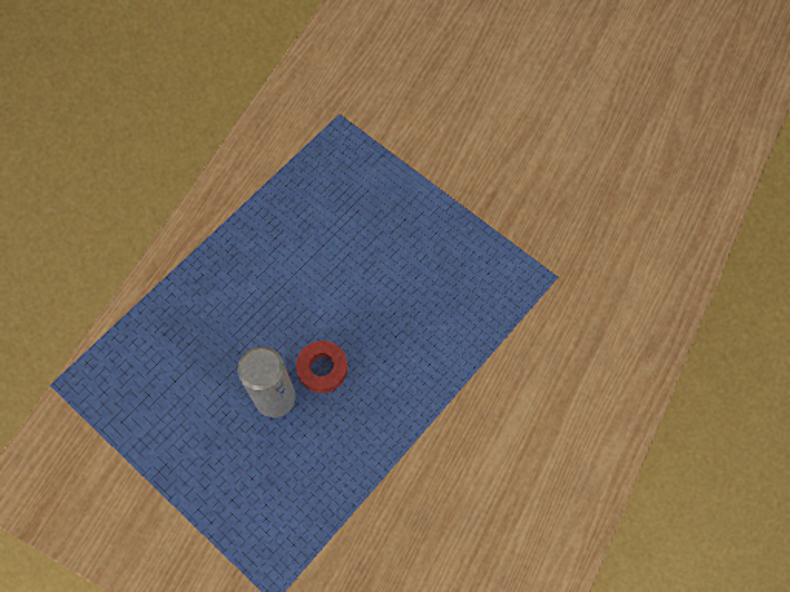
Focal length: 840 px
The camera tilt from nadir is 23°.
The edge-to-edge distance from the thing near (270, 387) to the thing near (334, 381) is 1.3 cm.
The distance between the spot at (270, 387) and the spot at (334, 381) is 13.4 cm.
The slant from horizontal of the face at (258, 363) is 0°.
